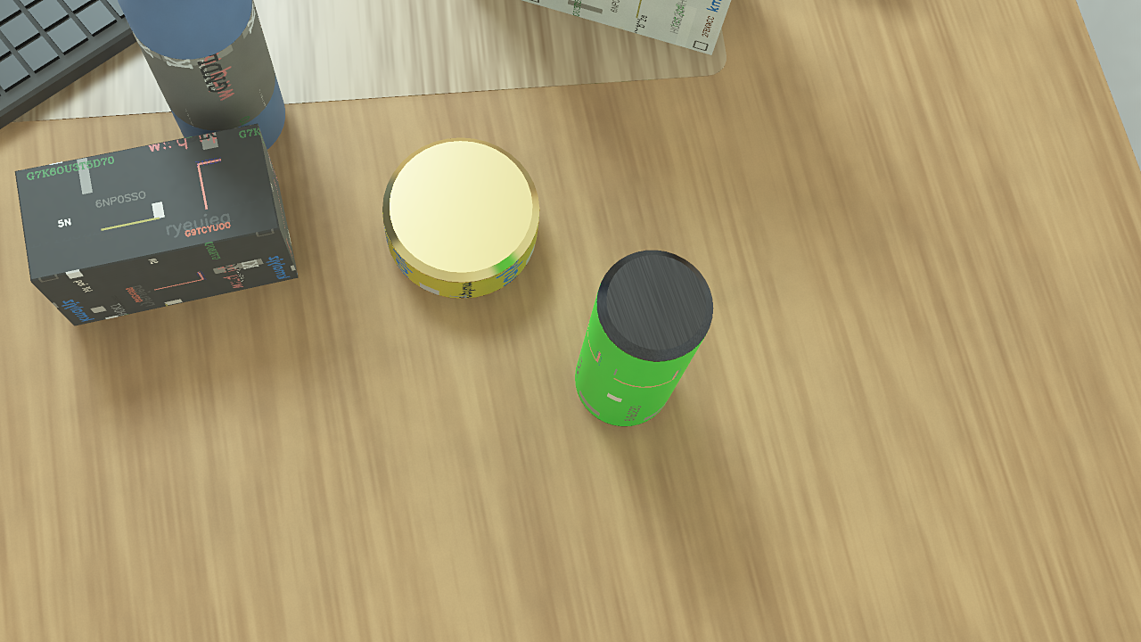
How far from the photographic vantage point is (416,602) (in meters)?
0.641

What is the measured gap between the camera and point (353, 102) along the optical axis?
2.383 ft

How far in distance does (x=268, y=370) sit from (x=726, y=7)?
0.324 meters

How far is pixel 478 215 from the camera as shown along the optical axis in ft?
2.206

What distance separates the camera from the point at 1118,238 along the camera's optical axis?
736 mm

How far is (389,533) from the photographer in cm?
65.1

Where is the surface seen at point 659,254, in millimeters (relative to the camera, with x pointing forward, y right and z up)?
(567, 40, 30)

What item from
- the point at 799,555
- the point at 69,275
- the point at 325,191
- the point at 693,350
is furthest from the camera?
the point at 325,191

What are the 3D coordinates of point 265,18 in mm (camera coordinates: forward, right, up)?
(738, -181, 179)

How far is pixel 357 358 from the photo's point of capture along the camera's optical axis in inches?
26.72

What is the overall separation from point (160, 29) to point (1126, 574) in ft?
1.862

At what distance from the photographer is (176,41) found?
583mm

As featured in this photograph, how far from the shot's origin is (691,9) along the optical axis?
0.714m

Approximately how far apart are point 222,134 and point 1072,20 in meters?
0.521

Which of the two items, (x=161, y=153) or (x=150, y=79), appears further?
(x=150, y=79)

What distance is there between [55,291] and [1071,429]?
0.547m

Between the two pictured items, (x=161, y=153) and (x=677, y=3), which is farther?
(x=677, y=3)

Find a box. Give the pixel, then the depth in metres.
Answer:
(155, 225), 0.618 metres
